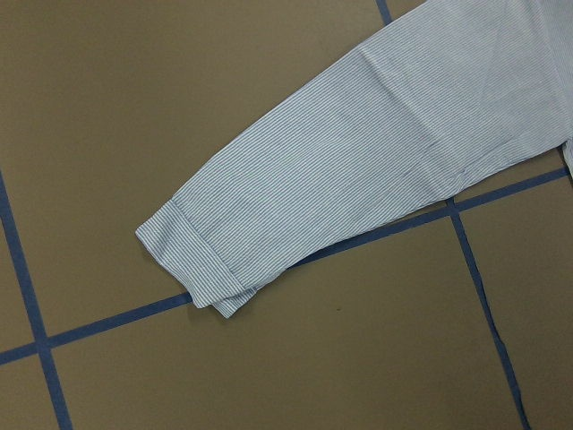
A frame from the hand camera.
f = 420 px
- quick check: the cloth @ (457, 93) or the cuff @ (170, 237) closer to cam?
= cuff
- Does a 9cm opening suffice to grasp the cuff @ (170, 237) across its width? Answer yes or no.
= Yes.
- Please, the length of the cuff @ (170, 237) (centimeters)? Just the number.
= 9.7
